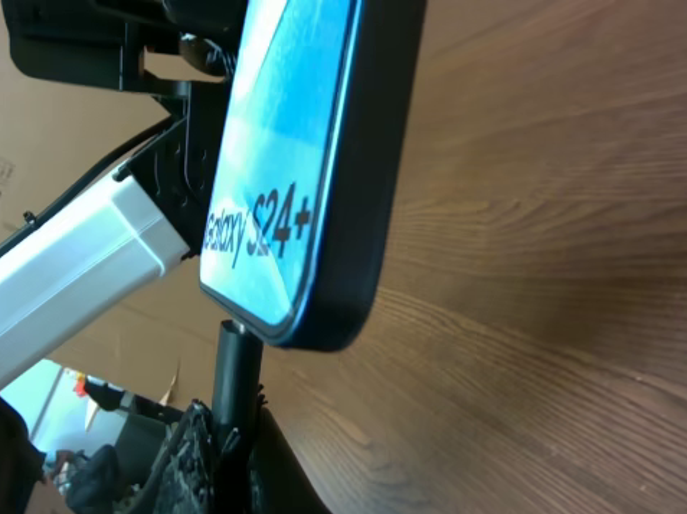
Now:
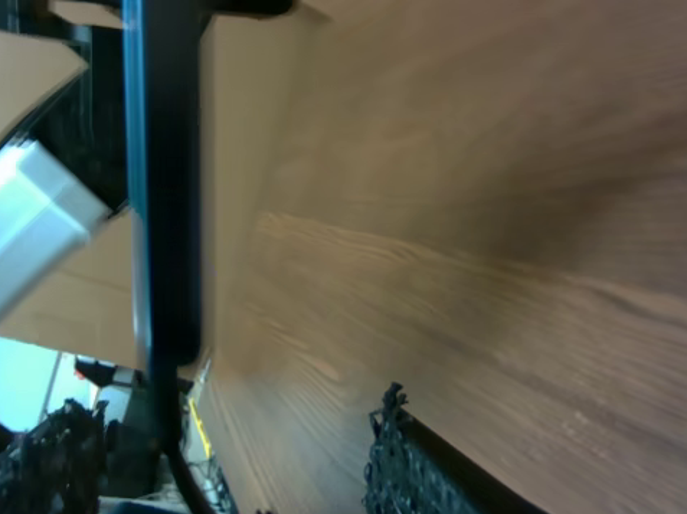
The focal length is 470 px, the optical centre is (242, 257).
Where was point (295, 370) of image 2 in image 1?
[317, 425]
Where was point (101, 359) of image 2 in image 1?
[111, 382]
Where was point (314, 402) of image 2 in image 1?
[336, 462]
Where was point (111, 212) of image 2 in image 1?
[189, 250]
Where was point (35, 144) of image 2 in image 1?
[130, 179]
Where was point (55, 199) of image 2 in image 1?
[141, 233]
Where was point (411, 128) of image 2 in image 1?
[463, 197]
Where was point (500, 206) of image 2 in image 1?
[558, 289]
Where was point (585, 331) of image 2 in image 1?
[652, 435]
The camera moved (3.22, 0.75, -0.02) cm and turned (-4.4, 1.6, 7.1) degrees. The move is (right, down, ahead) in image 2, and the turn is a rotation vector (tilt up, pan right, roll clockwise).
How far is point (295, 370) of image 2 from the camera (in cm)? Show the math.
In image 1: (317, 425)
Lens distortion: small
With the camera's turn undone = (317, 425) rotated by (4.4, -1.6, -7.1) degrees = (319, 375)
Parallax in x = 319 - 295 = 24 px
Pixels from centre = 319 - 242 = 77 px
Depth = (focal length · move right - pixels from centre · move ahead) / parallax = (470 · 3.22 - 77 · (-0.02)) / 24 = (1513.4 - (-1.54)) / 24 = 1514.94 / 24 = 63.1 cm
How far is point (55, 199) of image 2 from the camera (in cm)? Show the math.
In image 1: (141, 233)
Lens distortion: small
With the camera's turn undone = (141, 233) rotated by (4.4, -1.6, -7.1) degrees = (122, 210)
Parallax in x = 122 - 55 = 67 px
Pixels from centre = 122 - 242 = -120 px
Depth = (focal length · move right - pixels from centre · move ahead) / parallax = (470 · 3.22 - (-120) · (-0.02)) / 67 = (1513.4 - 2.4) / 67 = 1511 / 67 = 22.6 cm
